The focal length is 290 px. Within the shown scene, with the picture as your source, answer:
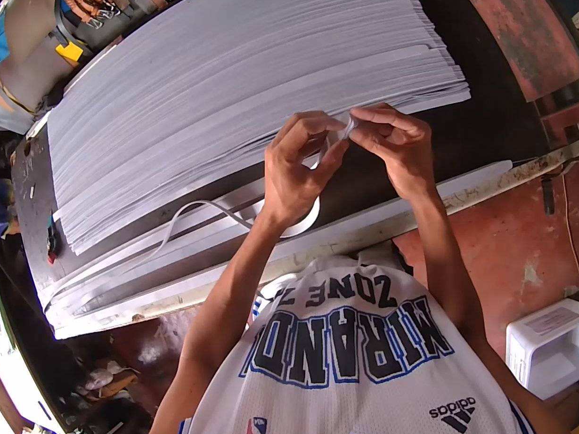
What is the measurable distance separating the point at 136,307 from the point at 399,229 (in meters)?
0.656

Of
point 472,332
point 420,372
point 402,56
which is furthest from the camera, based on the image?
point 402,56

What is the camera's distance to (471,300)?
33.3 centimetres

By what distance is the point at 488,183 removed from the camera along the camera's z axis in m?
0.483

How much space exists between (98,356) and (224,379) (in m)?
1.903

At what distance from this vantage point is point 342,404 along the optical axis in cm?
20.4

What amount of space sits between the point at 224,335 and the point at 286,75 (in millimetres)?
469

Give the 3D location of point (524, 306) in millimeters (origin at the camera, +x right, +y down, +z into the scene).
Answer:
(1282, 498, 1145)

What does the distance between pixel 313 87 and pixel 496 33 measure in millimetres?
461

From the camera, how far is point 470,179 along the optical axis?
0.489m

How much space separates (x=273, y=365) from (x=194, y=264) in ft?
1.325

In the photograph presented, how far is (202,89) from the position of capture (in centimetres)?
55.3

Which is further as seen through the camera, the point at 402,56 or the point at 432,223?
the point at 402,56

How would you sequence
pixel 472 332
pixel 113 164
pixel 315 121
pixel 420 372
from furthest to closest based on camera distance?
pixel 113 164, pixel 472 332, pixel 315 121, pixel 420 372

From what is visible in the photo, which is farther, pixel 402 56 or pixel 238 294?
pixel 402 56

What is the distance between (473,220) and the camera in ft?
3.934

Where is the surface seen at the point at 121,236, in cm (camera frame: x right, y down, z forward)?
(-43.0, 4.9, 64.7)

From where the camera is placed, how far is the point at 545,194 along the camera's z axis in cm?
56.0

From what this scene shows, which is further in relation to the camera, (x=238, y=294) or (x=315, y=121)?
(x=238, y=294)

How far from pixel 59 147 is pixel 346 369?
35.99 inches

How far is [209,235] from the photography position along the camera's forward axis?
1.956 ft

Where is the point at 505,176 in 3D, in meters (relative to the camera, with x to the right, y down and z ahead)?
(0.440, -0.085, 0.469)

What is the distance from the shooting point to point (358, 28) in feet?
1.585
